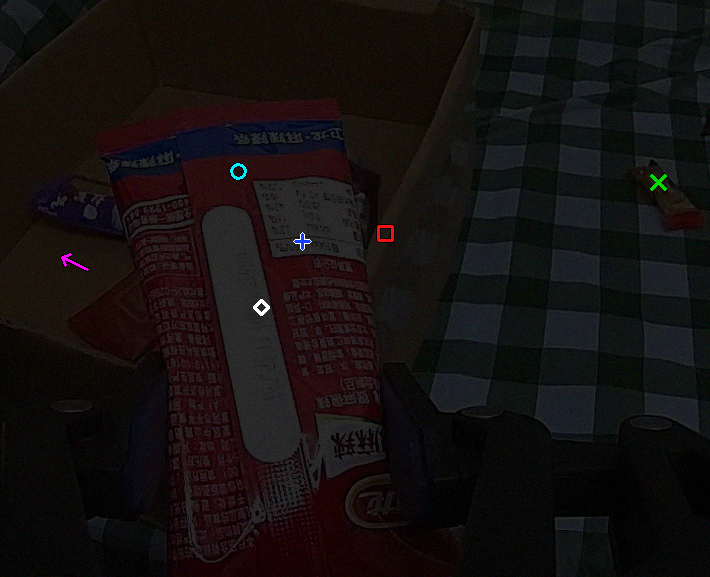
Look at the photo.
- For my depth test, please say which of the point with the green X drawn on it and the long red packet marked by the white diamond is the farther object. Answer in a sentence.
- That's the point with the green X drawn on it.
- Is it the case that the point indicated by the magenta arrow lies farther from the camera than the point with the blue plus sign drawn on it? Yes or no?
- Yes
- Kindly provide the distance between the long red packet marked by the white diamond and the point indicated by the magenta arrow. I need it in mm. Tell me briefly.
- Around 377 mm, point to point.
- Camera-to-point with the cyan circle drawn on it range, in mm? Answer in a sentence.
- It's about 161 mm away.
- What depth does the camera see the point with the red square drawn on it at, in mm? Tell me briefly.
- Estimated at 336 mm.
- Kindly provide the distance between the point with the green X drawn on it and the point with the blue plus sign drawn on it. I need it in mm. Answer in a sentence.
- It comes to 438 mm.
